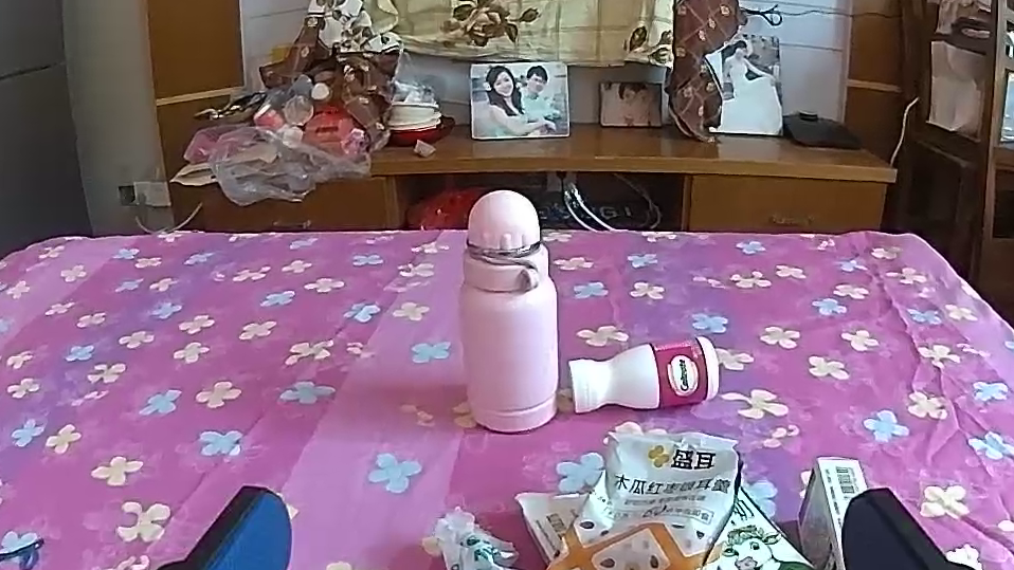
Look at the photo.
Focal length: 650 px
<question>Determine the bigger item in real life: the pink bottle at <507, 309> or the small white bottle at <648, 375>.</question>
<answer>the pink bottle</answer>
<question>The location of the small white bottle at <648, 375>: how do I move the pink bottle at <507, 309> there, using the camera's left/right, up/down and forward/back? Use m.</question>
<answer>right by 0.10m, down by 0.05m, forward by 0.04m</answer>
